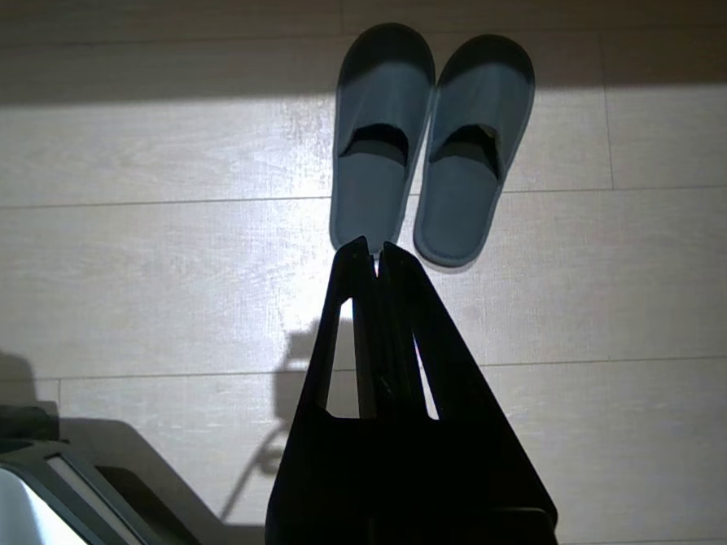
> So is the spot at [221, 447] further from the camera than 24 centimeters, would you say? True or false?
true
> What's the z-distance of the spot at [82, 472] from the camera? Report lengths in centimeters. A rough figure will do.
about 38 centimeters
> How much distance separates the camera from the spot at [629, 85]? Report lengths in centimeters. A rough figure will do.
about 64 centimeters
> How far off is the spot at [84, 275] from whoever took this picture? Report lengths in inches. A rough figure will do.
about 23 inches
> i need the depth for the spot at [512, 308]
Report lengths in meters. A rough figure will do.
about 0.60 meters
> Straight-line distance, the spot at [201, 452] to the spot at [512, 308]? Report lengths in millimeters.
about 382 millimeters
